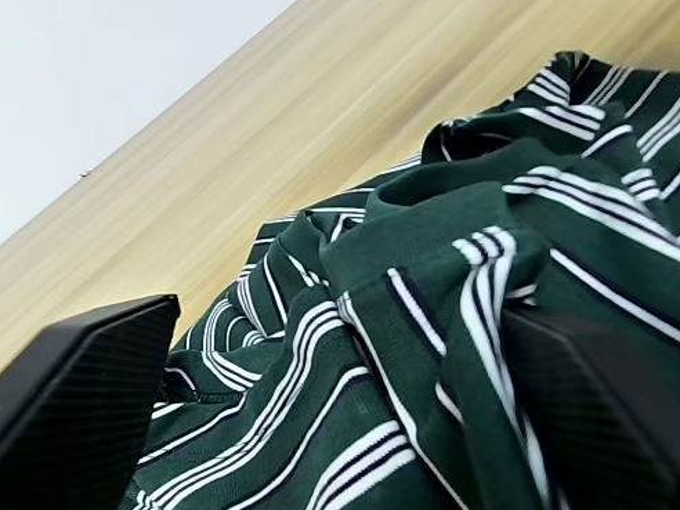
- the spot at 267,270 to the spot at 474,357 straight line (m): 0.12
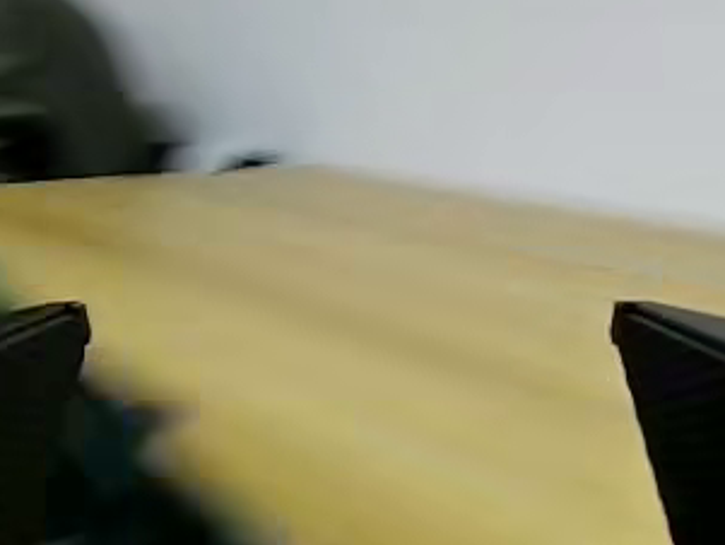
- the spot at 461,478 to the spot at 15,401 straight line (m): 0.24
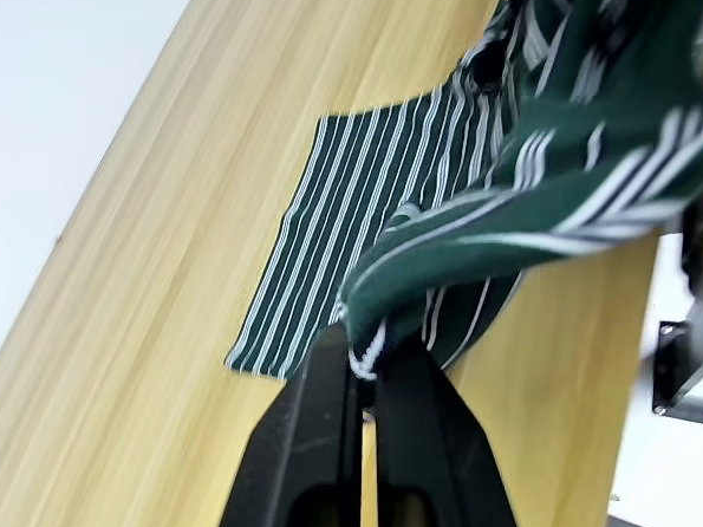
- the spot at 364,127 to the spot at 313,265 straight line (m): 0.17
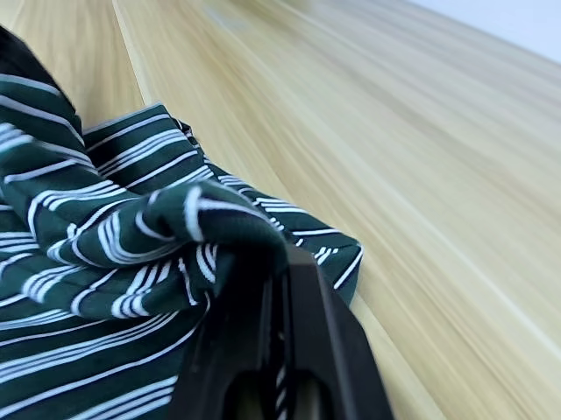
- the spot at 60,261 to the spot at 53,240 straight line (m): 0.01
